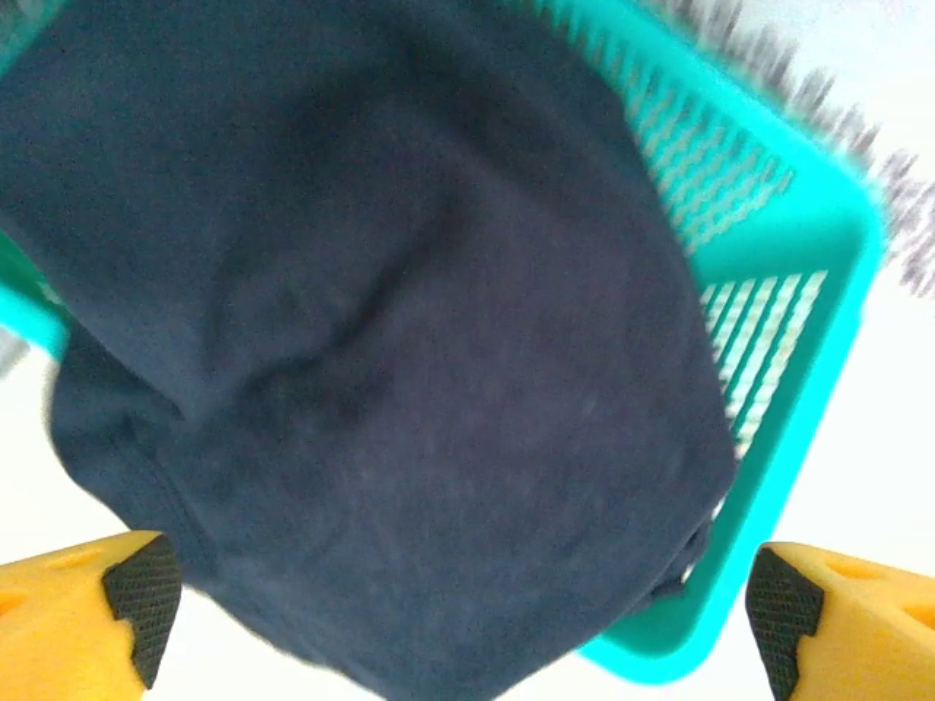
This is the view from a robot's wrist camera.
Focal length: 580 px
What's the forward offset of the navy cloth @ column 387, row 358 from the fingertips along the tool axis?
8.2 cm
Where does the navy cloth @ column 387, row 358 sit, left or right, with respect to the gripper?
left
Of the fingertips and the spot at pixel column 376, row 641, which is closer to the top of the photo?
the fingertips
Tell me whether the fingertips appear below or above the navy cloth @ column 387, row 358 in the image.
below
